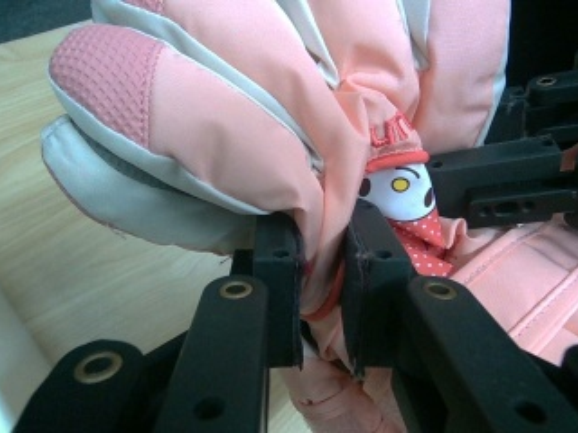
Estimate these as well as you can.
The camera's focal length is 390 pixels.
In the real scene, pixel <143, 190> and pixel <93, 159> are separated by 1.2 cm, point to point.
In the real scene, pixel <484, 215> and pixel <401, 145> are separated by 2.5 cm, point to point.
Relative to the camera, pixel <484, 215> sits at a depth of 9.1 cm.
